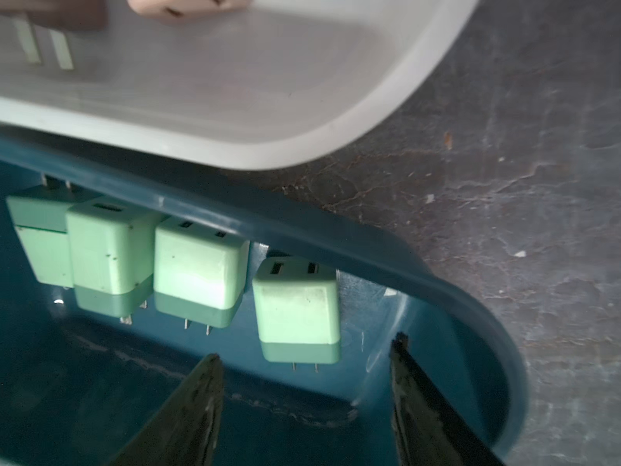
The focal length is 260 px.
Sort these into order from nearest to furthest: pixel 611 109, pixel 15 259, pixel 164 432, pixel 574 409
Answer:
1. pixel 164 432
2. pixel 611 109
3. pixel 15 259
4. pixel 574 409

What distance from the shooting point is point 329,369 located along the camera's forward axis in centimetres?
17.1

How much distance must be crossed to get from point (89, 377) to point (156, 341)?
3.8 centimetres

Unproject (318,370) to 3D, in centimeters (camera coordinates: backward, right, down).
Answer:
(-17.2, 0.5, 8.3)

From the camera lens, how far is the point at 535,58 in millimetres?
103

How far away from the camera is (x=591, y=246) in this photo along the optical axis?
12.8cm

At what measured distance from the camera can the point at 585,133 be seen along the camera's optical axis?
4.38 inches

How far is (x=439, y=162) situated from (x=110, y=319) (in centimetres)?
22.1

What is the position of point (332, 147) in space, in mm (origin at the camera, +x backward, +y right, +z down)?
(-60, 5, -18)

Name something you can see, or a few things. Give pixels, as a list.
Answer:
- dark teal rounded plastic tub (338, 246)

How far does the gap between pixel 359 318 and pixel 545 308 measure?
0.318 ft

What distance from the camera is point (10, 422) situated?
5.12 inches

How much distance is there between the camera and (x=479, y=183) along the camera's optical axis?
0.123 meters

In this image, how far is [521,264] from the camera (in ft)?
0.441

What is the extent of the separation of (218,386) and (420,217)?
0.112m

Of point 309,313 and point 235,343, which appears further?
point 235,343

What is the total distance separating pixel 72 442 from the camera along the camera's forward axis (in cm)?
13.1

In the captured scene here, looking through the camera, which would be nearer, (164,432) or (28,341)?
(164,432)
